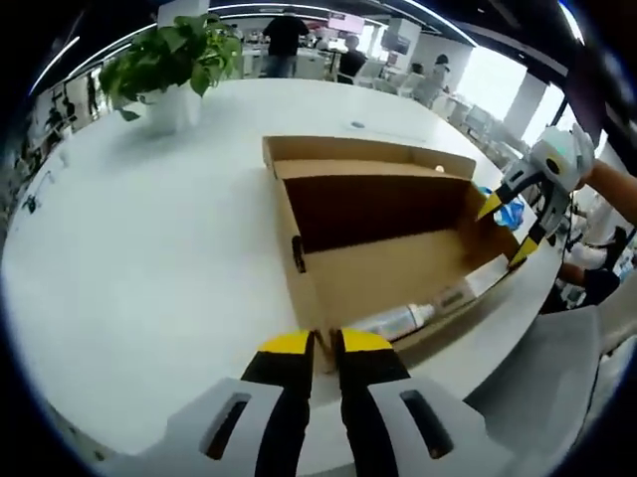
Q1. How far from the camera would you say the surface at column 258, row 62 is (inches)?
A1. 78.6 inches

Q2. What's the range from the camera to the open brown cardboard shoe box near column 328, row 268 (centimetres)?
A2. 22.8 centimetres

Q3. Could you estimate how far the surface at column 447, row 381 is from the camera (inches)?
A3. 6.6 inches

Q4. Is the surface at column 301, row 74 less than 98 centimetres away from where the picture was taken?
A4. no

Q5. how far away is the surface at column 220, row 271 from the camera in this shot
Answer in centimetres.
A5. 20.2 centimetres

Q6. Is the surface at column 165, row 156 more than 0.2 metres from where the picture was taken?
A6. yes

